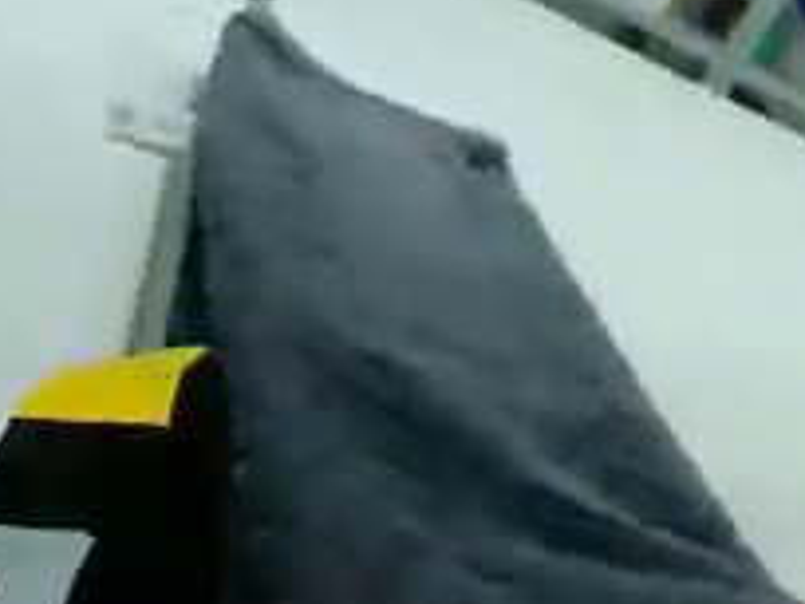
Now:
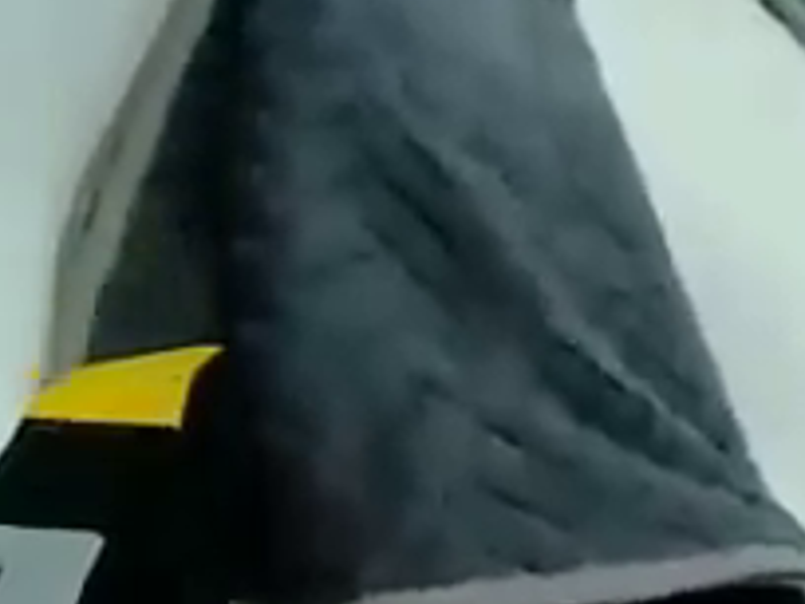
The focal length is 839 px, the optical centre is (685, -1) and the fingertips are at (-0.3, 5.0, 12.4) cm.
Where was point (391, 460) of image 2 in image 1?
out of view
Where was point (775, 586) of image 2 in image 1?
out of view
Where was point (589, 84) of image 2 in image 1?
[535, 244]
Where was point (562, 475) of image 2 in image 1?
[543, 596]
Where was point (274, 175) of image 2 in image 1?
[251, 408]
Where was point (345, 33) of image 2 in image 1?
[288, 271]
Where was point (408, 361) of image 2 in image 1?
[390, 527]
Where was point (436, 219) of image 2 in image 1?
[395, 408]
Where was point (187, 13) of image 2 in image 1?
[156, 287]
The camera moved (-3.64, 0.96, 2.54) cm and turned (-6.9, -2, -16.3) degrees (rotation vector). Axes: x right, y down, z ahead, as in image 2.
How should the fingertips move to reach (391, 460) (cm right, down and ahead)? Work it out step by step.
In image 1: out of view, so can't triangulate
Depth by eye ≈ 11.4 cm
Right of the camera ≈ -4.7 cm
Down from the camera ≈ 7.4 cm
Offset = (right, down, depth) − fingertips = (-4.7, 7.4, 11.4) − (-0.3, 5.0, 12.4) = (-4.4, 2.4, -1.0) cm
Between the fingers? no
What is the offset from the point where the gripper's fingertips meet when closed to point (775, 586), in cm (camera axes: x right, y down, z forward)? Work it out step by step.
In image 1: out of view, so can't triangulate
Depth by eye ≈ 15.6 cm
Right of the camera ≈ 2.1 cm
Down from the camera ≈ 13.4 cm
Offset = (right, down, depth) − fingertips = (2.1, 13.4, 15.6) − (-0.3, 5.0, 12.4) = (2.4, 8.4, 3.2) cm
Between the fingers? no
